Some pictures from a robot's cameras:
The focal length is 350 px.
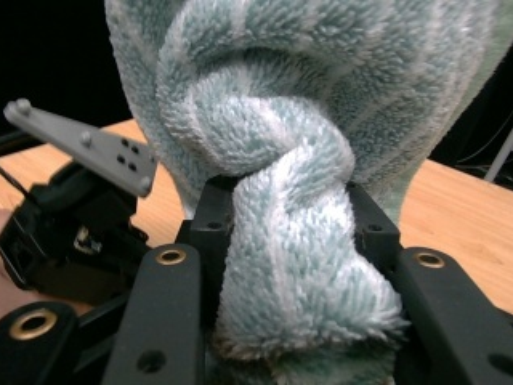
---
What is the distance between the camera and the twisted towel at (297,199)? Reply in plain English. From where the picture was taken, the twisted towel at (297,199) is about 7.3 cm away.
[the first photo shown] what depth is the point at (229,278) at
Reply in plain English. The scene depth at the point at (229,278) is 7.3 cm.
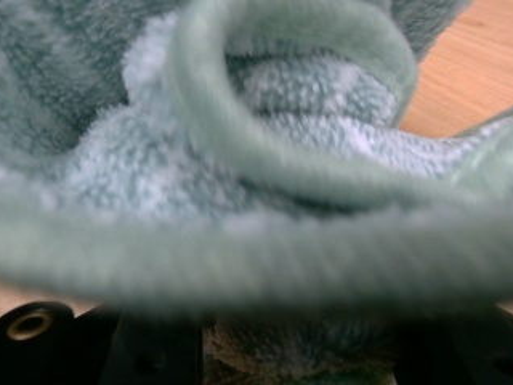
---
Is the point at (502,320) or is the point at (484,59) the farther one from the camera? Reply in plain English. Between the point at (502,320) and the point at (484,59), the one lying at greater depth is the point at (484,59).
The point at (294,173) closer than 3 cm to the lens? Nope.
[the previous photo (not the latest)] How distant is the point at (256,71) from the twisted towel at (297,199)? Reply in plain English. The twisted towel at (297,199) and the point at (256,71) are 3.0 cm apart.
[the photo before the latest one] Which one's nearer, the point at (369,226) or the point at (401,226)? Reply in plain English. From the camera's viewpoint, the closer of the point at (369,226) and the point at (401,226) is the point at (369,226).
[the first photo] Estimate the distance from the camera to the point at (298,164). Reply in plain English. Measured from the camera, the point at (298,164) is 7.4 cm away.
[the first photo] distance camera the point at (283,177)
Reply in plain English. The point at (283,177) lies at roughly 7.4 cm from the camera.
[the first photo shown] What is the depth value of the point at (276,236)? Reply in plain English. Seen from the camera, the point at (276,236) lies at a depth of 7.0 cm.
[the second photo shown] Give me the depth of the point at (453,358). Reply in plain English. The scene depth at the point at (453,358) is 5.4 cm.
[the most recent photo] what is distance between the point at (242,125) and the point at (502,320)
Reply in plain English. Going straight from the point at (242,125) to the point at (502,320) covers 5.9 cm.
